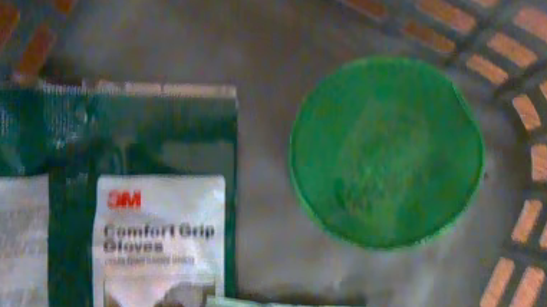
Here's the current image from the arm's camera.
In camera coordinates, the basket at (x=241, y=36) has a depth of 24.7 cm.
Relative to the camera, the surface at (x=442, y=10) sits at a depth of 19.0 cm.
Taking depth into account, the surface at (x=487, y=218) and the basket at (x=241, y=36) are 15.3 cm apart.
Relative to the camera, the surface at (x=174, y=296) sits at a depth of 22.4 cm.
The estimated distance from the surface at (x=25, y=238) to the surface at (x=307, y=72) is 15.0 cm.
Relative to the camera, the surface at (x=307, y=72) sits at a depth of 24.3 cm.
